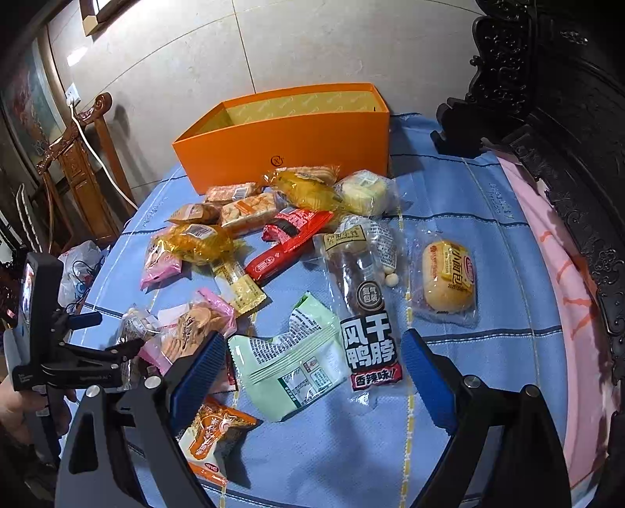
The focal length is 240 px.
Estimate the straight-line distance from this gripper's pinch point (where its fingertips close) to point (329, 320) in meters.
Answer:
0.082

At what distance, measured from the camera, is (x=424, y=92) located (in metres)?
0.357

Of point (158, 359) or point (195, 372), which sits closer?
point (195, 372)

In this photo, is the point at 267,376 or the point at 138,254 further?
the point at 138,254

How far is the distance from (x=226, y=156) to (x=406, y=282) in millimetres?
303

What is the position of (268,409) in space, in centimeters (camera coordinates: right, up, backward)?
(-3.9, -11.9, -17.3)

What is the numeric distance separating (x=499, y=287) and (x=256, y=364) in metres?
0.263

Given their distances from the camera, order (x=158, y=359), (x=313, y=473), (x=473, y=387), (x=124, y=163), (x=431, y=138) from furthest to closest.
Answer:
(x=124, y=163)
(x=431, y=138)
(x=158, y=359)
(x=313, y=473)
(x=473, y=387)

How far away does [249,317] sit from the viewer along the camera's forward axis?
23.9 centimetres

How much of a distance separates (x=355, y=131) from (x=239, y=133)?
158 millimetres

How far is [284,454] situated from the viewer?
0.511 feet

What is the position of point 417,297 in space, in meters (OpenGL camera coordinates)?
(0.102, -0.031, -0.221)

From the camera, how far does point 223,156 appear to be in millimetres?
321

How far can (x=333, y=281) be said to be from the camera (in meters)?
0.215

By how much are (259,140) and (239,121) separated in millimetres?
244

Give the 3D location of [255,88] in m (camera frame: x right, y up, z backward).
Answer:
(-0.128, 0.384, -0.404)

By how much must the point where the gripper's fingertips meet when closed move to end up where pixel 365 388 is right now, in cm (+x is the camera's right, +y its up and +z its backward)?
(3.8, -5.8, -3.9)

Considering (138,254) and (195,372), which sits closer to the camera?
(195,372)

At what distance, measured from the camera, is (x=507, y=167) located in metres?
0.324

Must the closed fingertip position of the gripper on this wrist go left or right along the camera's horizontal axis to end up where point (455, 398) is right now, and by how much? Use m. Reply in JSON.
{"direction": "right", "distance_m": 0.046}

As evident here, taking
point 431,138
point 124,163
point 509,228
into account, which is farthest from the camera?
point 124,163

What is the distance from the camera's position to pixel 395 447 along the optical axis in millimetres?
147

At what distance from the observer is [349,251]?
214 millimetres

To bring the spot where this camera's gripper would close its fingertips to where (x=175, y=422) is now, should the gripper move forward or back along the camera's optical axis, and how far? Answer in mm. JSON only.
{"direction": "back", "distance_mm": 73}

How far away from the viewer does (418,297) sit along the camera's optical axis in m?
0.221

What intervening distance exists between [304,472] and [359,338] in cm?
12.7

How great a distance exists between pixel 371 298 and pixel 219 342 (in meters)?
0.127
